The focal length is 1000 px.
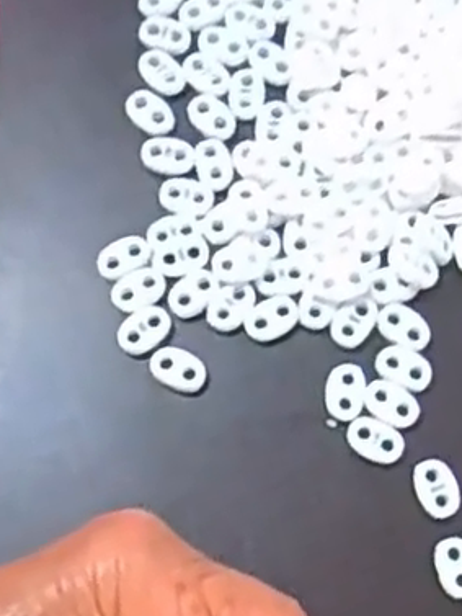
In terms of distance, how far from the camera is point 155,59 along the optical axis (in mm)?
442

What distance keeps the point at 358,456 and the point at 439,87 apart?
154mm

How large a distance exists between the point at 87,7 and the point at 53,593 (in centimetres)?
31.8

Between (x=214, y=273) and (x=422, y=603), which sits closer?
(x=422, y=603)

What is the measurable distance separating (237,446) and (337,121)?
0.14 m

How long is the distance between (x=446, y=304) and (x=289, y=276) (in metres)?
0.07

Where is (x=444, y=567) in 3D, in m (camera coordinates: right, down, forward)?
(0.081, 0.098, 0.369)

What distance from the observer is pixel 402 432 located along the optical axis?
0.39 metres

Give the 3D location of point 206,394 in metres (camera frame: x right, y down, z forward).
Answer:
(-0.010, 0.035, 0.397)

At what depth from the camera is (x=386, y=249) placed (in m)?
0.41

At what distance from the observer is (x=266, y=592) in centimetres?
23.3

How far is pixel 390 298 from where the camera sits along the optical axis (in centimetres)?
40.4

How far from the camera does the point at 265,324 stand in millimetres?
403

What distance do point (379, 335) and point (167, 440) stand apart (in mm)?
94

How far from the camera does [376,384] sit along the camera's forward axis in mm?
393

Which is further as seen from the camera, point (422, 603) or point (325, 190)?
point (325, 190)

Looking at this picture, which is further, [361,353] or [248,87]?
[248,87]

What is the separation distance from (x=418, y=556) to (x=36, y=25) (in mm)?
291

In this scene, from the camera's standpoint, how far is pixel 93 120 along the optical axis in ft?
1.45

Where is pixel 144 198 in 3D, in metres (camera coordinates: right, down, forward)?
(-0.036, -0.045, 0.423)

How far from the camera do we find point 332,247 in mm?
404
